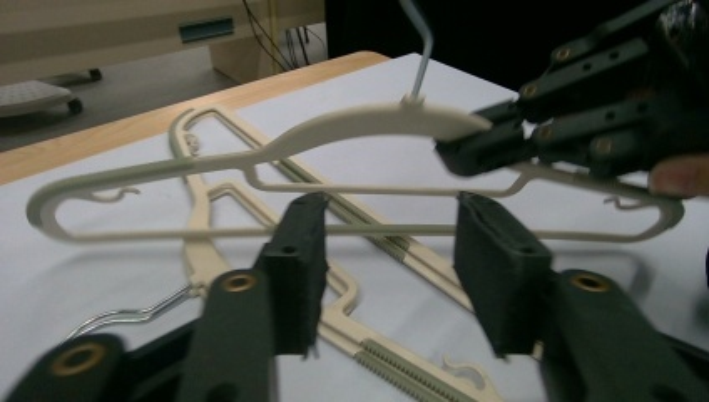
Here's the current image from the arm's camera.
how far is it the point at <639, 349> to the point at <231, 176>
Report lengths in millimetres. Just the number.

308

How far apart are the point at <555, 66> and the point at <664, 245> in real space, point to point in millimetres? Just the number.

214

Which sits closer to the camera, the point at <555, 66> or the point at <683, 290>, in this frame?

point at <555, 66>

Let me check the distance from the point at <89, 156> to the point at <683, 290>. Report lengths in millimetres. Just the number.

516

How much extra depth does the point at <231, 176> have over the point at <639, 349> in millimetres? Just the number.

266

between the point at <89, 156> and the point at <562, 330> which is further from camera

point at <89, 156>

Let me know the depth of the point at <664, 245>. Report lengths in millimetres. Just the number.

285

